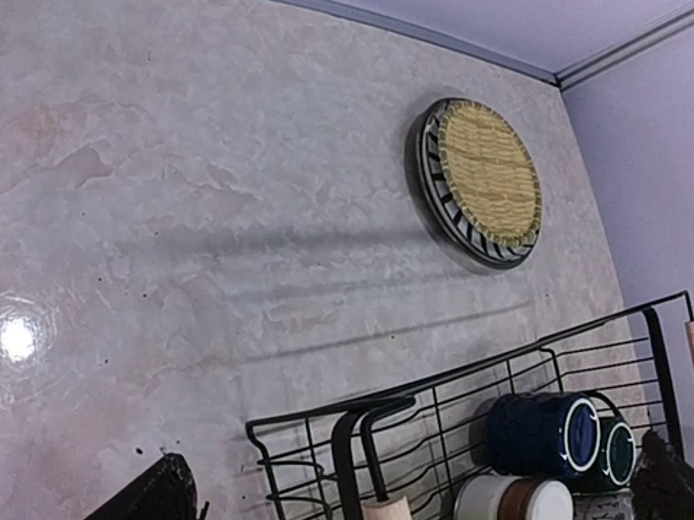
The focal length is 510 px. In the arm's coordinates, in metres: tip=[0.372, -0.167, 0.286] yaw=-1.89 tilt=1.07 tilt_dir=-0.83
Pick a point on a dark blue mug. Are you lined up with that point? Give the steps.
Dark blue mug: at (538, 432)
Going straight down, the gripper lands at: (131, 441)
Gap right in the image ≈ 0.324 m
Gap up in the image ≈ 0.014 m
Image right, in the arm's axes = (cos(yaw), sin(yaw)) = (cos(-1.89), sin(-1.89)) = (-0.314, -0.949)
Image up, in the arm's axes = (-sin(yaw), cos(yaw)) = (0.949, -0.314)
Move = gap right × image right + gap up × image up = 0.324 × (-0.314, -0.949) + 0.014 × (0.949, -0.314) = (-0.088, -0.312) m
New position = tip + move = (0.372, -0.167) + (-0.088, -0.312) = (0.284, -0.479) m
Length of the move = √((-0.088)² + (-0.312)²) = 0.324 m
Lined up (within 0.02 m)? 0.324 ≥ 0.02, so no
